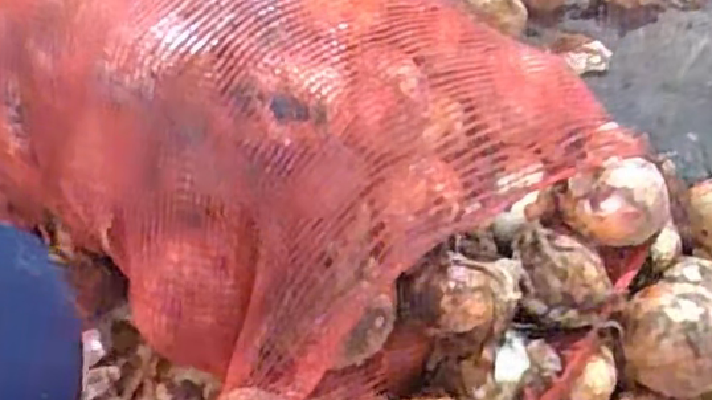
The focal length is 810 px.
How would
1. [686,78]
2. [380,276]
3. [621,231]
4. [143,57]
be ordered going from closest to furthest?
1. [143,57]
2. [380,276]
3. [621,231]
4. [686,78]

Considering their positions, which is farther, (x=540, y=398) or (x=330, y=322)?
(x=540, y=398)

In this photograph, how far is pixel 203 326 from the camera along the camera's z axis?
0.58 meters

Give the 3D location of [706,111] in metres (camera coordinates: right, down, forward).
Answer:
(0.406, -0.102, 0.950)

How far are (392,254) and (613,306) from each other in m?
0.20

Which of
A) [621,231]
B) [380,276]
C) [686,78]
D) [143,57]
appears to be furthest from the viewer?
[686,78]

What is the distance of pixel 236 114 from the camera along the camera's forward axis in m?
0.54

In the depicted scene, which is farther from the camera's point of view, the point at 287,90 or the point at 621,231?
the point at 621,231

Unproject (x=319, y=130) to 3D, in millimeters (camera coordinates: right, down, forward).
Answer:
(-25, -48, 562)

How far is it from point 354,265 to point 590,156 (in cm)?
22.6

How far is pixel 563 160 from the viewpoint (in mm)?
657

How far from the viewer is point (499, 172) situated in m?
0.64

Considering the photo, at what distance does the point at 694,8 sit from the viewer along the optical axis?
1.07 m

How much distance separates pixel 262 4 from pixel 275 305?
0.21 metres

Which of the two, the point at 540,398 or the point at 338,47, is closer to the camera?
the point at 338,47

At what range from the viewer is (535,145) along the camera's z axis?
0.65 m

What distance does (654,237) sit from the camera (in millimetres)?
687

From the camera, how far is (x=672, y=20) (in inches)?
41.60

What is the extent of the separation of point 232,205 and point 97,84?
0.12m

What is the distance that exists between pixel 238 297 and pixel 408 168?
154 millimetres

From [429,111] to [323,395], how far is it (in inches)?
8.95

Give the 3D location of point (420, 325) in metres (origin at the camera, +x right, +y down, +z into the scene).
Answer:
(0.048, 0.094, 0.619)

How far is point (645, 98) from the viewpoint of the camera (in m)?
0.96
